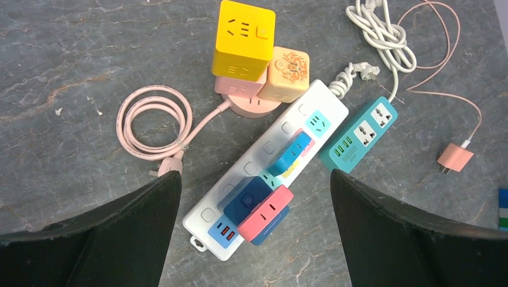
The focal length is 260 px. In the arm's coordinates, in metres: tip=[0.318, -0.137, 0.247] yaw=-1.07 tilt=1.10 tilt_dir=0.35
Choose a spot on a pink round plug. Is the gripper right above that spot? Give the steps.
Pink round plug: pixel (253, 107)
Spot straight below the gripper: (213, 188)
Offset right in the image ~ 0.054 m
Offset up in the image ~ 0.115 m
Image right, in the arm's axes = (cos(yaw), sin(yaw)) = (cos(-1.07), sin(-1.07)) = (0.480, -0.877)
Image up, in the arm's axes = (-sin(yaw), cos(yaw)) = (0.877, 0.480)
Move = offset right * image right + offset up * image up = 0.054 * (0.480, -0.877) + 0.115 * (0.877, 0.480) = (0.127, 0.008) m
Goal = tip + move = (0.318, -0.137) + (0.127, 0.008) = (0.445, -0.129) m
Distance to move = sqrt(0.127**2 + 0.008**2) = 0.127 m
Lined up (within 0.02 m)? 0.127 >= 0.02, so no
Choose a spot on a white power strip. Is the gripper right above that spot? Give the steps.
White power strip: pixel (316, 113)
Spot straight below the gripper: (213, 188)
Offset right in the image ~ 0.156 m
Offset up in the image ~ 0.115 m
Image right, in the arm's axes = (cos(yaw), sin(yaw)) = (cos(-1.07), sin(-1.07)) = (0.480, -0.877)
Image up, in the arm's axes = (-sin(yaw), cos(yaw)) = (0.877, 0.480)
Move = offset right * image right + offset up * image up = 0.156 * (0.480, -0.877) + 0.115 * (0.877, 0.480) = (0.176, -0.082) m
Goal = tip + move = (0.318, -0.137) + (0.176, -0.082) = (0.494, -0.219) m
Distance to move = sqrt(0.176**2 + (-0.082)**2) = 0.194 m
Lined up (within 0.02 m)? 0.194 >= 0.02, so no
